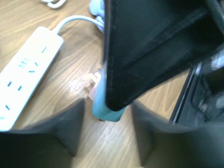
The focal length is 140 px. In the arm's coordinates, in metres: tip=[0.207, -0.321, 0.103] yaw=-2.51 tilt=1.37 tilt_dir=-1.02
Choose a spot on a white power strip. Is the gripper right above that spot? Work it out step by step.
White power strip: at (24, 73)
Going straight down, the gripper lands at: (107, 100)
Offset right in the image ≈ -0.101 m
Offset up in the image ≈ 0.048 m
Image right, in the arm's axes = (cos(yaw), sin(yaw)) = (cos(-2.51), sin(-2.51)) = (-0.807, -0.590)
Image up, in the arm's axes = (-sin(yaw), cos(yaw)) = (0.590, -0.807)
Move = offset right × image right + offset up × image up = -0.101 × (-0.807, -0.590) + 0.048 × (0.590, -0.807) = (0.110, 0.021) m
New position = tip + move = (0.207, -0.321) + (0.110, 0.021) = (0.317, -0.300) m
Length of the move = √(0.110² + 0.021²) = 0.112 m
Lined up (within 0.02 m)? 0.112 ≥ 0.02, so no
